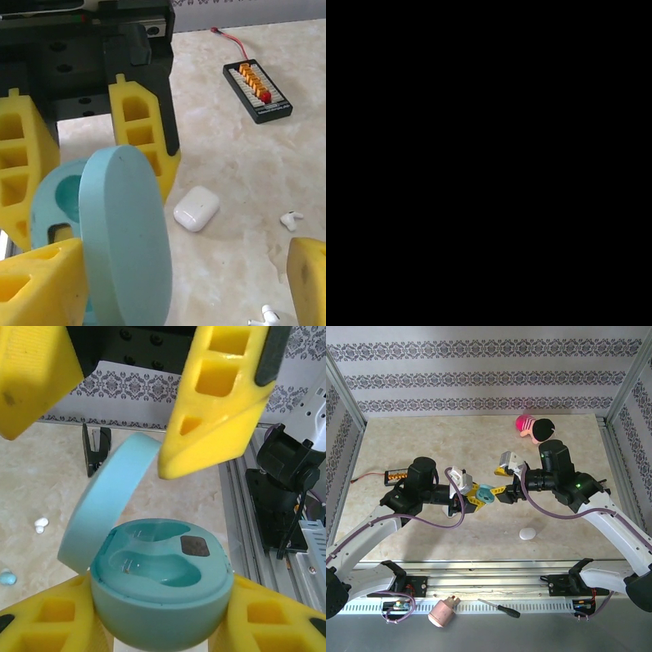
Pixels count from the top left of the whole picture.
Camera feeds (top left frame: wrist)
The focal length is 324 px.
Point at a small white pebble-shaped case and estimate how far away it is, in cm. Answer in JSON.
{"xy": [196, 207], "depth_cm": 40.9}
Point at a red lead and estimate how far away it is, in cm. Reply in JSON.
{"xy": [234, 39], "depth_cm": 69.3}
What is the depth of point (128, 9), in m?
0.15
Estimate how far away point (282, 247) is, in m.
0.40
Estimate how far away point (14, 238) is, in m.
0.12
